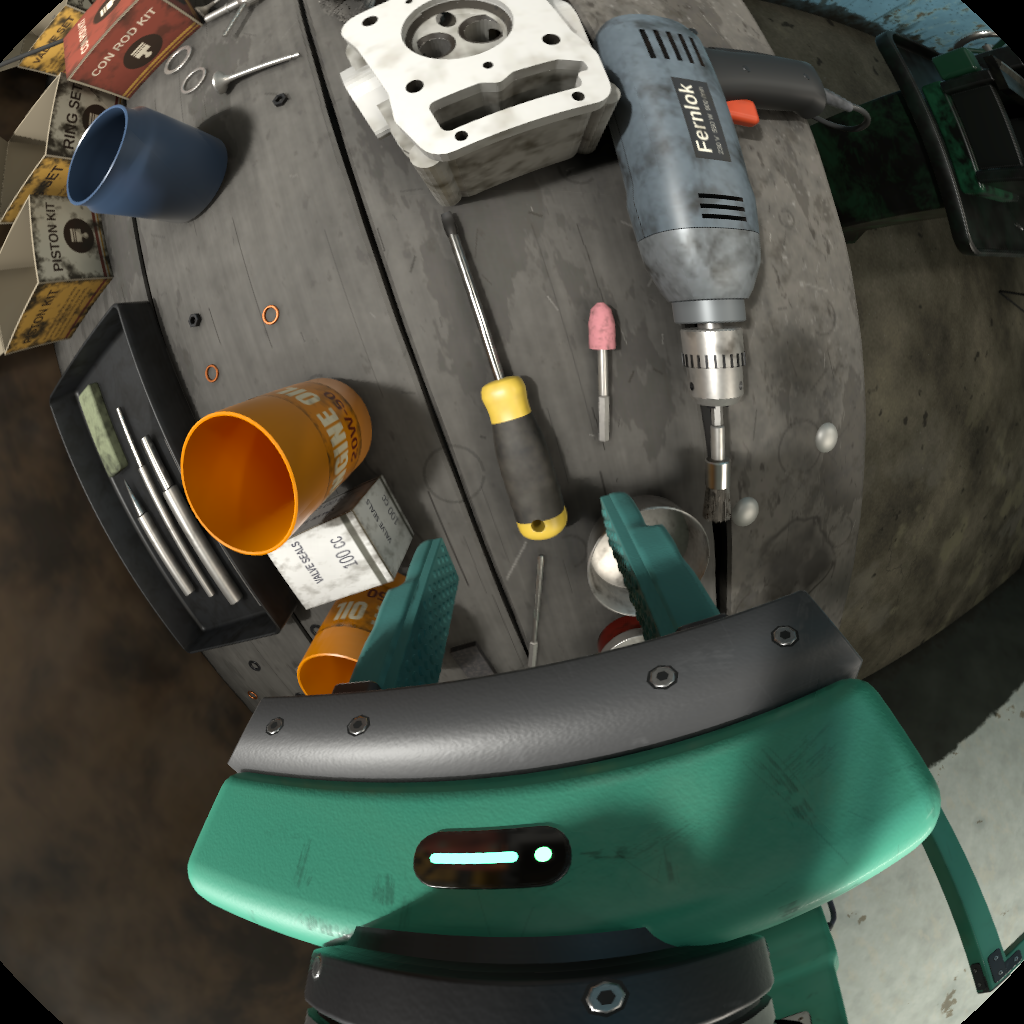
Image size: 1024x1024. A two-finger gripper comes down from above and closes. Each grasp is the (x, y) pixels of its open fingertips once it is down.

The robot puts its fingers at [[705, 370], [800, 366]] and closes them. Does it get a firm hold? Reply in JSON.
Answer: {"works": false, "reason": "finger_hits_object"}

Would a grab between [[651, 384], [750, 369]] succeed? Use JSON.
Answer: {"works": true}

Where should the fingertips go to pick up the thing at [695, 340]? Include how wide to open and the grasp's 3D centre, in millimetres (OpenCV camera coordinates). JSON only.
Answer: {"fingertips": [[647, 318], [741, 406]], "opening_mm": 84, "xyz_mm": [113, -90, 219]}

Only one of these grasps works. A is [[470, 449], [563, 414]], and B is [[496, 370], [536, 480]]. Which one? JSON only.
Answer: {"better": "A", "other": "too_narrow"}

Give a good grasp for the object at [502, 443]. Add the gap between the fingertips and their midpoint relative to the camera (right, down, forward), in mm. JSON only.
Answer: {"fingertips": [[483, 434], [547, 411]], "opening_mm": 42, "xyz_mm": [2, -55, 250]}

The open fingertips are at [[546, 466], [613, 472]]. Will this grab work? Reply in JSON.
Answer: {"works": false, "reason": "misses"}

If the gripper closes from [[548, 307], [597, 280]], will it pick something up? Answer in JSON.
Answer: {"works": false, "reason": "misses"}

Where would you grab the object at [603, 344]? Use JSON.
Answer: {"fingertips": [[579, 374], [623, 373]]}

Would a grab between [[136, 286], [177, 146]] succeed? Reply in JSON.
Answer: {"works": false, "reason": "misses"}

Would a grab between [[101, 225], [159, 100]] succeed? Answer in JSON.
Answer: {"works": true}

